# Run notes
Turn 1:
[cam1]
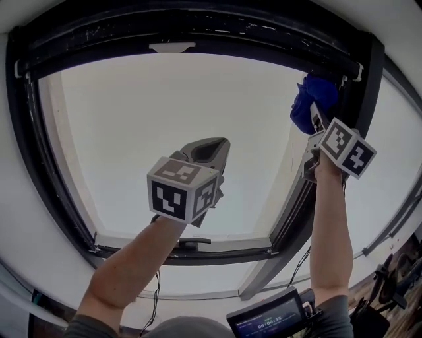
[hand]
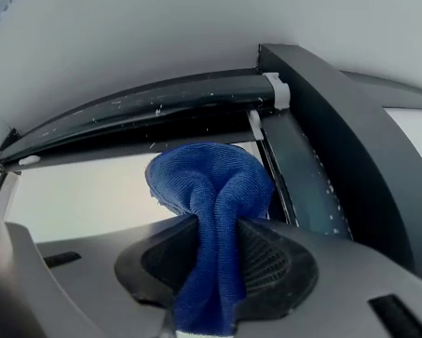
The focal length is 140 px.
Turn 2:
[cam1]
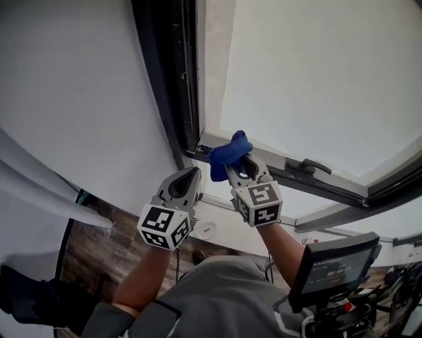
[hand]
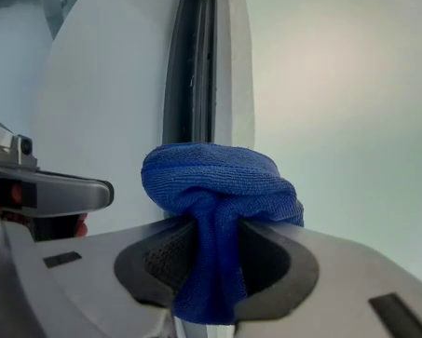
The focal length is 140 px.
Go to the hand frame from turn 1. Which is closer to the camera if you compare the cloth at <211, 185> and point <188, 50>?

the cloth at <211, 185>

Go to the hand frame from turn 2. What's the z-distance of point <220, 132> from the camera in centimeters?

26.6 centimetres

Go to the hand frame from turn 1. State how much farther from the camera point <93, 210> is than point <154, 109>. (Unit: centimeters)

7.2 centimetres

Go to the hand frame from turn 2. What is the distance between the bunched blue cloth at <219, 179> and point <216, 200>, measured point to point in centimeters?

1.6 centimetres

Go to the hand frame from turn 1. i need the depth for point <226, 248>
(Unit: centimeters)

10.4 centimetres

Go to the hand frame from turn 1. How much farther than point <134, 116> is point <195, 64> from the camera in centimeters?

7.5 centimetres

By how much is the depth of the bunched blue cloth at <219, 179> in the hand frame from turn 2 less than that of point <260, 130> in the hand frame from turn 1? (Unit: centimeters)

3.4 centimetres

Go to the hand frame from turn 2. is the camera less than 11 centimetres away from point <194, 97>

no

